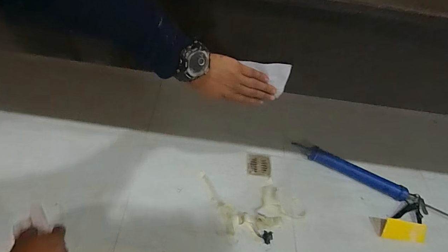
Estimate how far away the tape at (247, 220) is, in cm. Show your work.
Edges: (213, 202), (305, 214)
Actual span ≈ 34.0 cm
Span in the image = √((305 − 213)² + (214 − 202)²) = 93 px
Focal length ≈ 260 px
Depth = focal length × actual span ÷ span in the image = 260 × 34.0 ÷ 93 = 95.1 cm
